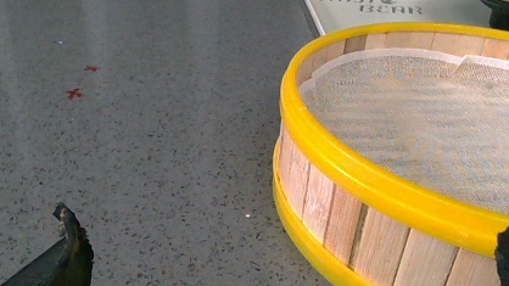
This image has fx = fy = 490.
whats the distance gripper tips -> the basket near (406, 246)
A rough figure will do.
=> 99 millimetres
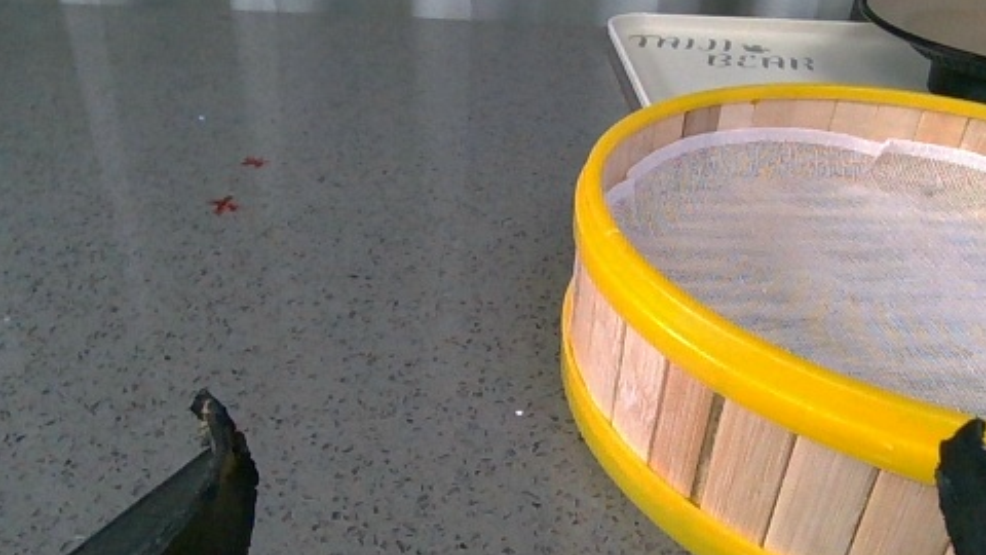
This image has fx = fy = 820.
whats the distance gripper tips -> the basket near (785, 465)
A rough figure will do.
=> 97 millimetres
